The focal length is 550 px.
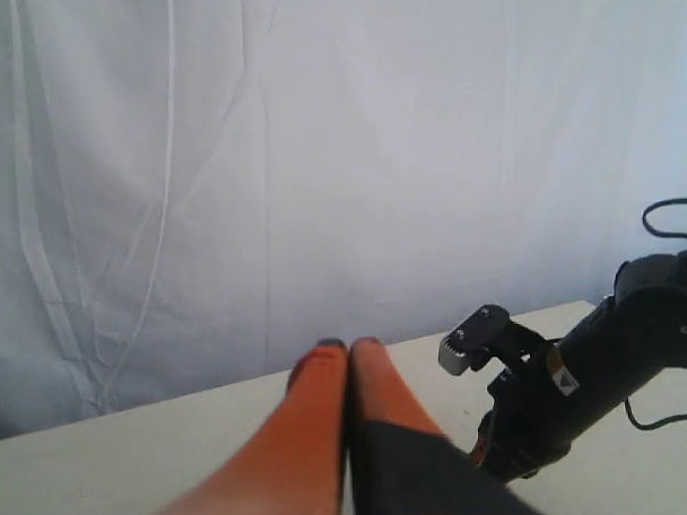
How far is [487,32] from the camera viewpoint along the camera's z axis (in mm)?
769

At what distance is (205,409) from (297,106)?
382mm

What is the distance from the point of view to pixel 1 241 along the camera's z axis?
0.624m

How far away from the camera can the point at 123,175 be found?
65.1cm

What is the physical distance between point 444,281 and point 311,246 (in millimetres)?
258

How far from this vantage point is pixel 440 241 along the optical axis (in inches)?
34.89

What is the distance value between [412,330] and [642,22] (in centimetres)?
61.7

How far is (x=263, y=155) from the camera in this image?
710 mm

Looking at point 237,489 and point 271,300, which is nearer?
point 237,489

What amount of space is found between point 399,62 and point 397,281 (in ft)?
1.093

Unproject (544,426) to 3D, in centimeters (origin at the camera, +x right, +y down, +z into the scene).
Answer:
(14.5, 12.2, 41.2)

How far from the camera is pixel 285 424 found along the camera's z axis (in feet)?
0.272

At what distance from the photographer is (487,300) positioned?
0.989m

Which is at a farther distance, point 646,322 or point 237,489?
point 646,322

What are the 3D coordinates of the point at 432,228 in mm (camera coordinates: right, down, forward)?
(139, -45, 870)

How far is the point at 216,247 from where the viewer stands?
2.399 ft

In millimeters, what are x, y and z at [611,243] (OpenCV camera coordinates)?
(515, -28, 1075)

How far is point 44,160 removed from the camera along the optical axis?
61.2 cm

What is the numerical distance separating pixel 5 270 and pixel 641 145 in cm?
100.5

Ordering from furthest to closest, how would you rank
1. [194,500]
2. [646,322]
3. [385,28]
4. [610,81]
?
[610,81] > [385,28] > [646,322] > [194,500]

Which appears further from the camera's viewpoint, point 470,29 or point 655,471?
point 470,29

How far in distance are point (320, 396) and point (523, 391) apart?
370 millimetres

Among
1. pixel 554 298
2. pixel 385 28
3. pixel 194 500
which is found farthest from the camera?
pixel 554 298
